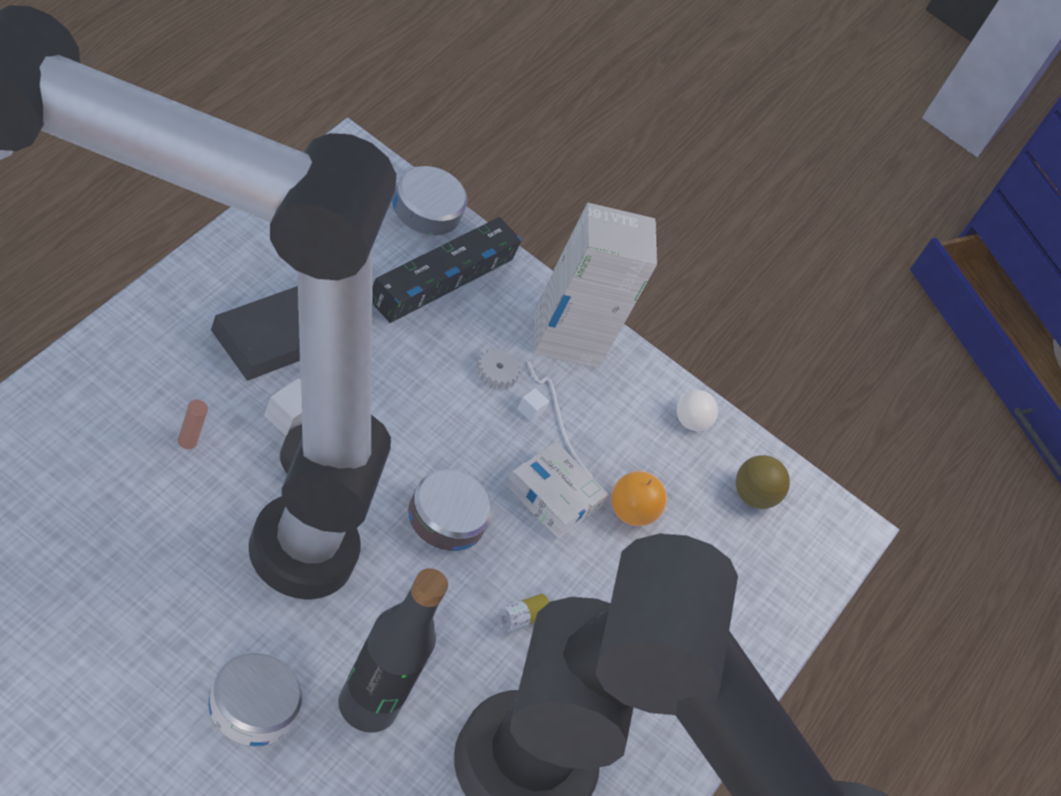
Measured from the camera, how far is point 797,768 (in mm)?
1721

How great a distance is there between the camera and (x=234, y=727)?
1.86 meters

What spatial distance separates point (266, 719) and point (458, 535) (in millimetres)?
306

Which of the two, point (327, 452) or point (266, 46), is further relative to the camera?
point (266, 46)

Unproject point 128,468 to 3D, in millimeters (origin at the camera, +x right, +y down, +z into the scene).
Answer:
(-408, 71, 2026)

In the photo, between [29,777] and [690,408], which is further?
[690,408]

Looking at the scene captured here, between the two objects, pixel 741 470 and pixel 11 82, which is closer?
pixel 11 82

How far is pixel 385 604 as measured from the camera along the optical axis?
2025mm

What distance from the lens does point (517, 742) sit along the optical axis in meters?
1.82

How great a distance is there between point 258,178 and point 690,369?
1.78 meters

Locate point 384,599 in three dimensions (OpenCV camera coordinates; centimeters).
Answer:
(-14.9, 20.4, 202.8)

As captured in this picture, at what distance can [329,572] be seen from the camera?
1.98 m

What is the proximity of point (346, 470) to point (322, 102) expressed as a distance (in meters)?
1.70

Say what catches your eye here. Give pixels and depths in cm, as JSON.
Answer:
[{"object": "bottle", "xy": [393, 656], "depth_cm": 182.4}, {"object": "box", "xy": [594, 285], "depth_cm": 219.4}]

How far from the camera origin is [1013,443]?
3.48 metres

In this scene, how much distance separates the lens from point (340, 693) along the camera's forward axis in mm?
1935

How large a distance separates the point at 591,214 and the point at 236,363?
16.46 inches

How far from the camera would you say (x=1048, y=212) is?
11.320ft
